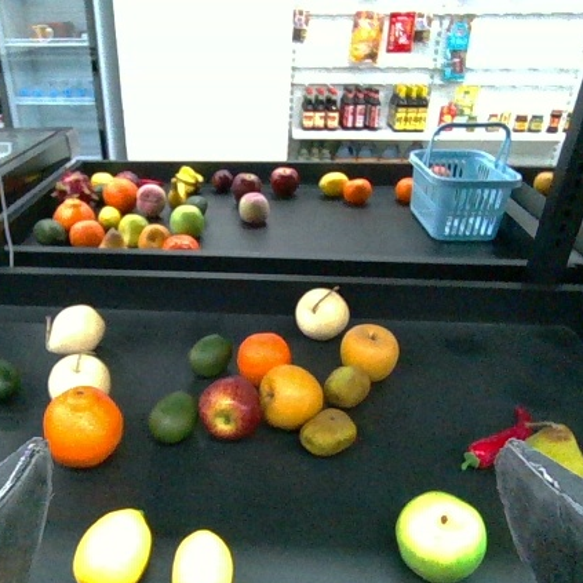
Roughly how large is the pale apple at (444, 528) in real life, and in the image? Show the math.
Real span ≈ 8.6 cm
Endpoints: (421, 577), (459, 499)
Span in the image = sqrt((459 - 421)^2 + (577 - 499)^2) = 87 px
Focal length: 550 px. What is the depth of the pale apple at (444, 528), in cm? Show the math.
Distance = focal length * real span / span in the image = 550 * 8.6 / 87 = 54.4 cm
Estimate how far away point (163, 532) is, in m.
0.597
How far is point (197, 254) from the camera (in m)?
1.098
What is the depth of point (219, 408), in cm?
69.3
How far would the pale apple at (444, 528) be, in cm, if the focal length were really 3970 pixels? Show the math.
Distance = focal length * real span / span in the image = 3970 * 8.6 / 87 = 392.4 cm
